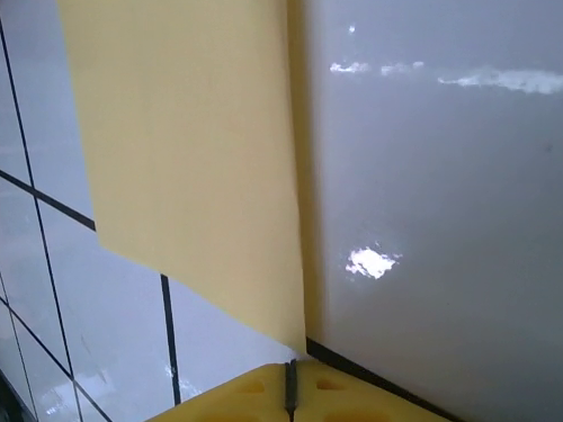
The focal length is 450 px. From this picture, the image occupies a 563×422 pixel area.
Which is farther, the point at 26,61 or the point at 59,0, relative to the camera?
the point at 26,61

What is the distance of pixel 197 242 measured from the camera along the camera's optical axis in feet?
0.359

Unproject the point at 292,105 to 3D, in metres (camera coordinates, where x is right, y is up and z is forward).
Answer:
(0.002, 0.018, 0.078)

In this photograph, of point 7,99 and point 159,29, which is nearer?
point 159,29

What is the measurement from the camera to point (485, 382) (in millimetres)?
65

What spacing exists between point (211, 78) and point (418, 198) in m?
0.050

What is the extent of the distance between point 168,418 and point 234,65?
0.063 meters

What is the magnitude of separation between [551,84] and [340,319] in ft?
0.168

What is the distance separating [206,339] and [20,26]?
4.95 inches

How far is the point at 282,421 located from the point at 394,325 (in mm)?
24

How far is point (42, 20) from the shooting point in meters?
0.141

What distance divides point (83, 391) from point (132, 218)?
132 millimetres

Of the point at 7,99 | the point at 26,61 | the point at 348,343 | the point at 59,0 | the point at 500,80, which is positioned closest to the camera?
the point at 500,80

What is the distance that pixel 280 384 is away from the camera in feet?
0.256

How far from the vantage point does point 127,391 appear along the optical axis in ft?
0.563

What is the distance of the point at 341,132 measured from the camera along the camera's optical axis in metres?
0.073

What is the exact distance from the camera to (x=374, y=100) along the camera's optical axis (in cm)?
6.7

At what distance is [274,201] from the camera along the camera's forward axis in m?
0.087

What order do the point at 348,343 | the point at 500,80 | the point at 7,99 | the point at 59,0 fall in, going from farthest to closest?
the point at 7,99, the point at 59,0, the point at 348,343, the point at 500,80

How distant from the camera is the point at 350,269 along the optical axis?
0.256ft

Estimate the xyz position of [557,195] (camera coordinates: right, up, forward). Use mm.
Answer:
(33, 2, 53)

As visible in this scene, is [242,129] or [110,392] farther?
[110,392]

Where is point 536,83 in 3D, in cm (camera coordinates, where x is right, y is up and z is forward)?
(3.0, 1.5, 5.2)
